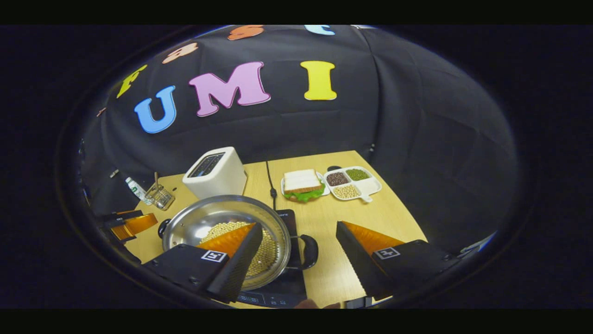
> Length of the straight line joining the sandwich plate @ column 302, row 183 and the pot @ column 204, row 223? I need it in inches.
Approx. 10.3 inches.
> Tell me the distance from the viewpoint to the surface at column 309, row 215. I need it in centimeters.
Approx. 32.2 centimeters.
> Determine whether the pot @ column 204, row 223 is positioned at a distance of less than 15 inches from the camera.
Yep.
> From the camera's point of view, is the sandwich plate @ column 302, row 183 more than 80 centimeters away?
Nope.
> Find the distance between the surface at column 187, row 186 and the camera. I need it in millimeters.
Approx. 282 millimeters.
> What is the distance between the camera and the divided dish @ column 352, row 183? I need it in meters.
Approx. 0.378 meters.
